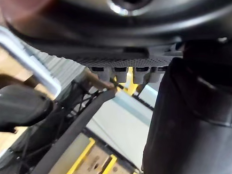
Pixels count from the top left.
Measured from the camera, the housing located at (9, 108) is 15.7 inches away.
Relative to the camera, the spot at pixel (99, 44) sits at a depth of 2.2 inches.
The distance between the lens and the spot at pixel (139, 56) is 2.6 inches.
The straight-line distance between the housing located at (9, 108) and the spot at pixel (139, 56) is 17.7 inches.
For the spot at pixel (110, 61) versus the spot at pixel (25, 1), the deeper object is the spot at pixel (110, 61).
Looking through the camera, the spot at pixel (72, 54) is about 2.6 inches away.
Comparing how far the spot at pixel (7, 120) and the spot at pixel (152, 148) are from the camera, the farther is the spot at pixel (7, 120).
